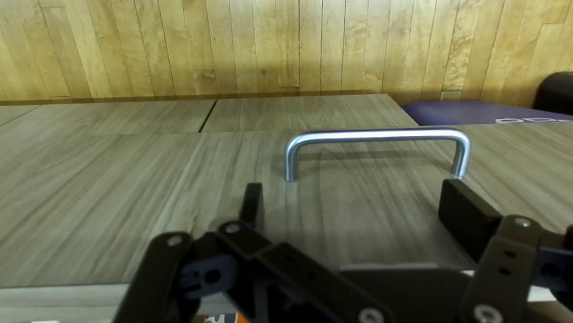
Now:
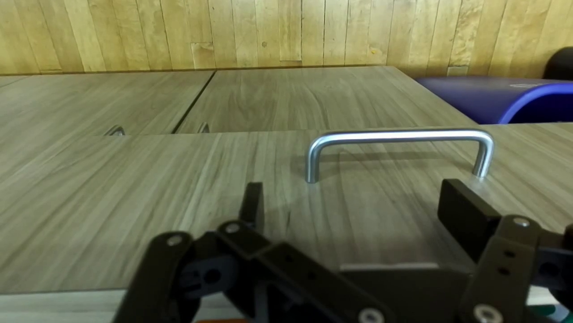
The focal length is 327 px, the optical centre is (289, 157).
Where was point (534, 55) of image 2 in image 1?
[525, 80]
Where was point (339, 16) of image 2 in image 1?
[335, 45]
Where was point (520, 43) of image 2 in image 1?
[511, 69]
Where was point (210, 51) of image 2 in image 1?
[211, 79]
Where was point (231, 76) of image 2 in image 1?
[232, 106]
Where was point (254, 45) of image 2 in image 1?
[253, 73]
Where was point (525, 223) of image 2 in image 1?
on the gripper
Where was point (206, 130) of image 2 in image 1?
hidden
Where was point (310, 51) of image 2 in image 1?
[308, 78]
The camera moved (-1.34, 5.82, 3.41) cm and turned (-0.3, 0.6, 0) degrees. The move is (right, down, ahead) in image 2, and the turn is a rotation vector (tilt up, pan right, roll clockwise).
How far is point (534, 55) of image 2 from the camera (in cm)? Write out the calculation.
Same point in image 1: (525, 80)
Lens distortion: small
Corrected for the turn = (525, 80) rotated by (0.3, -0.6, 0) degrees = (520, 79)
Disparity in y = 79 - 55 = 24 px
Pixels from centre = 79 - 157 = -78 px
Depth = (focal length * move down - pixels from centre * move ahead) / disparity = (327 * 5.82 - (-78) * 3.41) / 24 = (1903.14 - (-265.98)) / 24 = 2169.12 / 24 = 90.4 cm
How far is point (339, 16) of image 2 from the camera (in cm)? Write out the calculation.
Same point in image 1: (335, 45)
Lens distortion: small
Corrected for the turn = (335, 45) rotated by (0.3, -0.6, 0) degrees = (332, 43)
Disparity in y = 43 - 16 = 27 px
Pixels from centre = 43 - 157 = -114 px
Depth = (focal length * move down - pixels from centre * move ahead) / disparity = (327 * 5.82 - (-114) * 3.41) / 27 = (1903.14 - (-388.74)) / 27 = 2291.88 / 27 = 84.9 cm
